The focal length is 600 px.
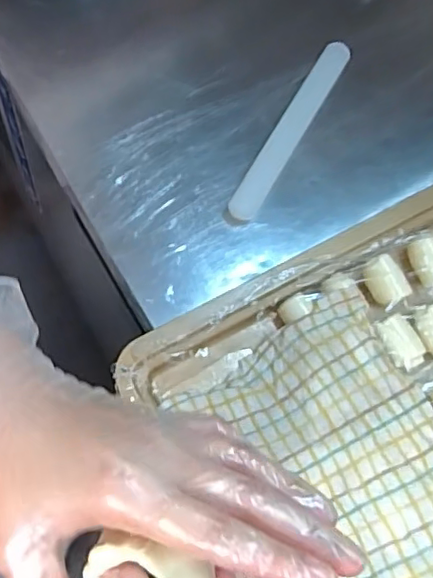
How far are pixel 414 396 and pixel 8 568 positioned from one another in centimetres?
39.4

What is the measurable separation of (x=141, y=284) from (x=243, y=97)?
0.230 metres

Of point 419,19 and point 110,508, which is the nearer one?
point 110,508

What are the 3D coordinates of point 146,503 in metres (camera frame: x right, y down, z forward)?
(-0.026, 0.076, 0.214)

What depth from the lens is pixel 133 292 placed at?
1.814 feet

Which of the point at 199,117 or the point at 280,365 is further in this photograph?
the point at 199,117

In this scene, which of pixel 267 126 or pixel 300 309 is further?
pixel 267 126

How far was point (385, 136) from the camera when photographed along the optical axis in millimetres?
653

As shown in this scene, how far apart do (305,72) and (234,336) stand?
0.949 ft

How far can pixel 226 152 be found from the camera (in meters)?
0.612

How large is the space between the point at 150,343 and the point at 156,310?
2.02 inches

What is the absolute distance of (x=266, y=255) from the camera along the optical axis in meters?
0.581

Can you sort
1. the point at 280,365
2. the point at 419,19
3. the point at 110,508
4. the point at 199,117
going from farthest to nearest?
the point at 419,19, the point at 199,117, the point at 280,365, the point at 110,508

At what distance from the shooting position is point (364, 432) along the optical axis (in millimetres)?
508

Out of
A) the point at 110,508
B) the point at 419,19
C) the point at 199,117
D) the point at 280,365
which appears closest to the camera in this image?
the point at 110,508

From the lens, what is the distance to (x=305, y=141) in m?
0.625

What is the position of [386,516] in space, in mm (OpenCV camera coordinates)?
(128, 176, 495)

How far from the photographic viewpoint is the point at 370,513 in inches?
19.38

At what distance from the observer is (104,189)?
1.911ft

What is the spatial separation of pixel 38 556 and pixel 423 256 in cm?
45.1

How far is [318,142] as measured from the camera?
0.630m

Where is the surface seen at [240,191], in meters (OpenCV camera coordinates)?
(0.020, -0.094, 0.590)

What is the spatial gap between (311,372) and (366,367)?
0.156 ft
